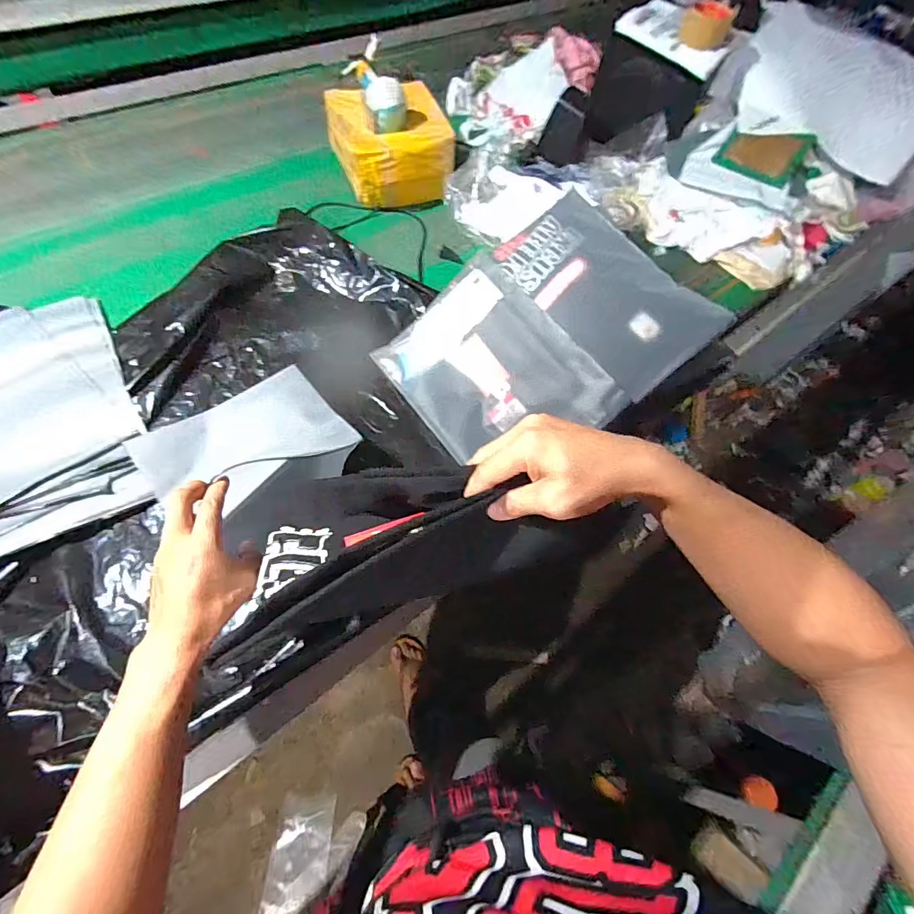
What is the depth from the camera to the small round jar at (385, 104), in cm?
83.7
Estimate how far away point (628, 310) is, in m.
0.633
